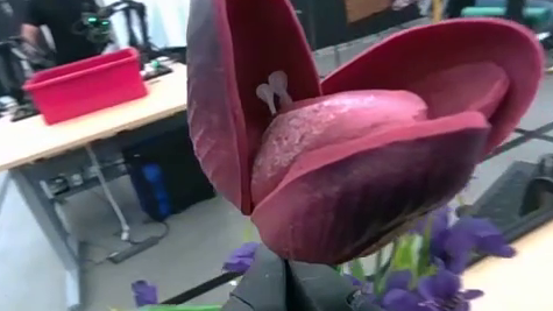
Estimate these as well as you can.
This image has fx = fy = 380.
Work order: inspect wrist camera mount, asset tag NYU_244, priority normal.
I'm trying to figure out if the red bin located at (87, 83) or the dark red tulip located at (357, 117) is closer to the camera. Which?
The dark red tulip.
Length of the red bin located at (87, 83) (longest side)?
I'd say 50.2 centimetres.
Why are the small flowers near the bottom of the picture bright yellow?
They aren't yellow; the small flowers near the bottom are purple.
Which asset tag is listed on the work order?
NYU_244
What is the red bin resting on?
The red bin is resting on a table with a light wooden top.
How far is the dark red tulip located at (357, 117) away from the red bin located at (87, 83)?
Straight line: 192.2 centimetres.
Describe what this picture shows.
A large dark red, tulip-like flower with open petals fills the upper middle of the view above purple flowers and dark gripper parts, with a table, a red bin and a grey floor in a blurry workspace behind.
